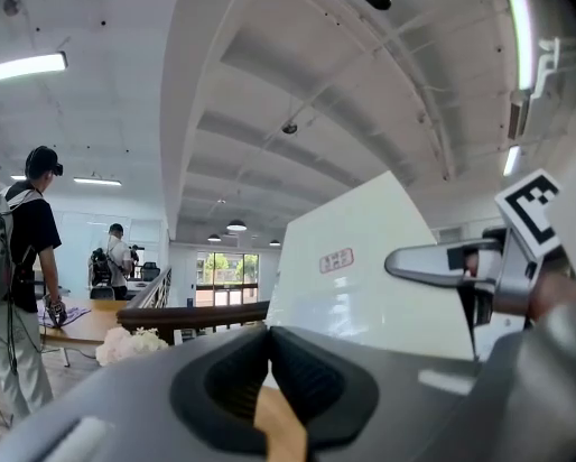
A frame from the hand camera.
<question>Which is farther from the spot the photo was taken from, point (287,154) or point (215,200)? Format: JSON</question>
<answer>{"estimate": "point (215,200)"}</answer>
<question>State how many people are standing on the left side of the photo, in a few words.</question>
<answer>Two people</answer>
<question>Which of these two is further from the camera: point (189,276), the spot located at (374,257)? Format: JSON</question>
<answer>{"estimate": "point (189,276)"}</answer>
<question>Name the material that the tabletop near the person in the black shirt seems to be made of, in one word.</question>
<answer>Wood</answer>
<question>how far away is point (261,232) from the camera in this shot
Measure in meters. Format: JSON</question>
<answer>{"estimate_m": 7.14}</answer>
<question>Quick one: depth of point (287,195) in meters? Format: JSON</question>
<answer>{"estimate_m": 5.38}</answer>
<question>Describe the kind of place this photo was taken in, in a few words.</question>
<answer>A large indoor workspace</answer>
